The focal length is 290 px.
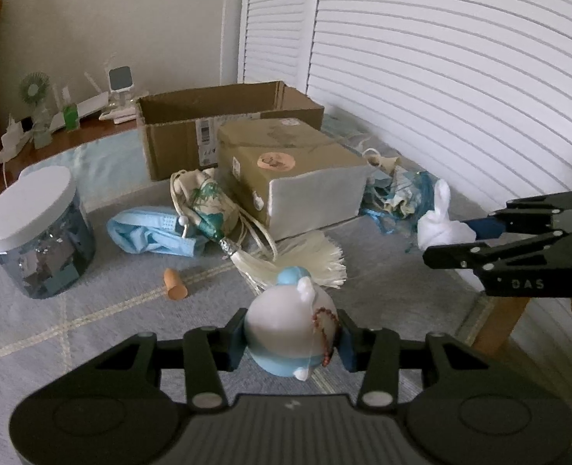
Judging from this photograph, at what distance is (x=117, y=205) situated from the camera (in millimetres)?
268

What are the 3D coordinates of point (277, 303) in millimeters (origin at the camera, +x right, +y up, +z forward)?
(-4, -30, 121)

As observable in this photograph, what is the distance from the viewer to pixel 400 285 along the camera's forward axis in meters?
0.21

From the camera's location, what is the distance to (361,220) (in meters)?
0.27

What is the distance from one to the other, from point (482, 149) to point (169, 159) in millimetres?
385

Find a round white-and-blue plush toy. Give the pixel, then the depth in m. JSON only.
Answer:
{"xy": [289, 331], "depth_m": 0.114}

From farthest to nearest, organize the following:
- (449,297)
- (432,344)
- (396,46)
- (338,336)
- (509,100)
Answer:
1. (396,46)
2. (509,100)
3. (449,297)
4. (338,336)
5. (432,344)

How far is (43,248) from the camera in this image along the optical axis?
159mm

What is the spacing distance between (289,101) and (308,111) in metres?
0.10

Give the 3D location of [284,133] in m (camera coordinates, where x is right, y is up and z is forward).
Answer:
(-0.002, 0.094, 0.266)

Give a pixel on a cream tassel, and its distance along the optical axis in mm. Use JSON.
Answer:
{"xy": [295, 253], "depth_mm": 224}

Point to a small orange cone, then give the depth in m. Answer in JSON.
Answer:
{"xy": [175, 284], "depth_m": 0.185}

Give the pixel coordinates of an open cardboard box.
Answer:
(225, 114)

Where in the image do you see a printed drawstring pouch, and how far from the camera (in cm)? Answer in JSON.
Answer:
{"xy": [210, 205], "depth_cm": 20.7}

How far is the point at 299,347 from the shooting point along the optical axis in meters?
0.11

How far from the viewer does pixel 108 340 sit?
0.517 feet

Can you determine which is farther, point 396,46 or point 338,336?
point 396,46

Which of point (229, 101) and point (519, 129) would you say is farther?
point (229, 101)

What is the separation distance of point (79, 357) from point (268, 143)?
0.743ft

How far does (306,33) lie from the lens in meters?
0.51

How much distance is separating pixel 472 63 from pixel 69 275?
1.619 ft

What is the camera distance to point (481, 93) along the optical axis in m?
0.28

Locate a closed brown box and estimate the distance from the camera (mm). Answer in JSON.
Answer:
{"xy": [295, 180], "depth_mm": 209}
